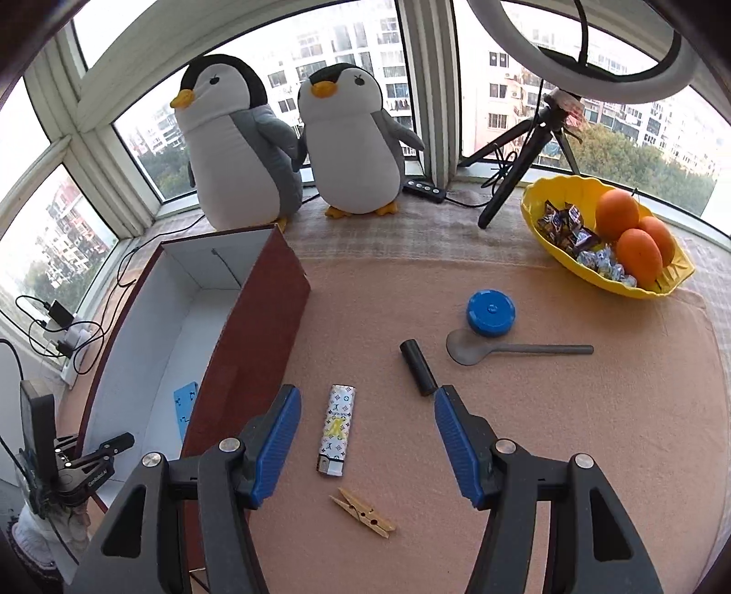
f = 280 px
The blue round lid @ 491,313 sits 0.256 m from the camera.
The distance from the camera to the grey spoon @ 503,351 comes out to 0.245 m.
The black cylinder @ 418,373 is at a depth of 0.239 m.
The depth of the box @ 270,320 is 0.244 m.
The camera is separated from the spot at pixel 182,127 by 0.266 m.
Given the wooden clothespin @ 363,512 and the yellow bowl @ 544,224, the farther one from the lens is the yellow bowl.
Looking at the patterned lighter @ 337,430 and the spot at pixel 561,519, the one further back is the patterned lighter @ 337,430.
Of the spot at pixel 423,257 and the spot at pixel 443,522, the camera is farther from the spot at pixel 423,257.
